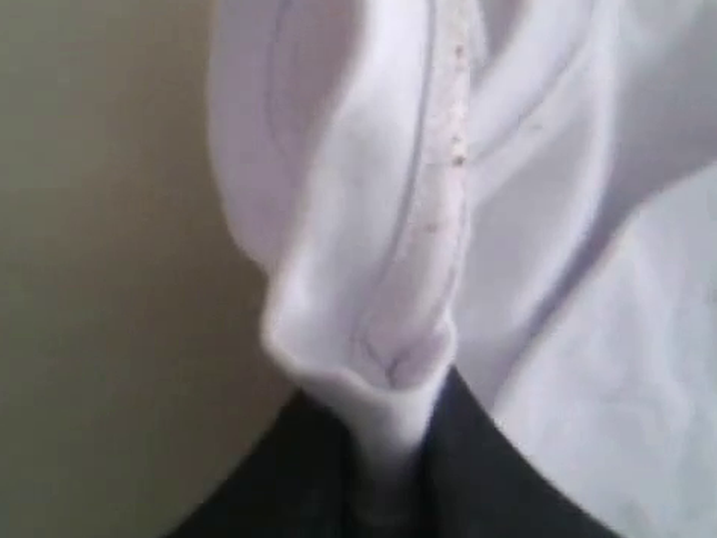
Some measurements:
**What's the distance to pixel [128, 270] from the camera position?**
about 14.0 cm

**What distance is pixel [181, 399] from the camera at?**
about 15.1 cm

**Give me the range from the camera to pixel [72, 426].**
about 14.1 cm

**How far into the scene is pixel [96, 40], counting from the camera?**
about 12.8 cm

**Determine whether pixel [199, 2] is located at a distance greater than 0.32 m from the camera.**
no

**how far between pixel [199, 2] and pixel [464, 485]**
about 10.0 cm

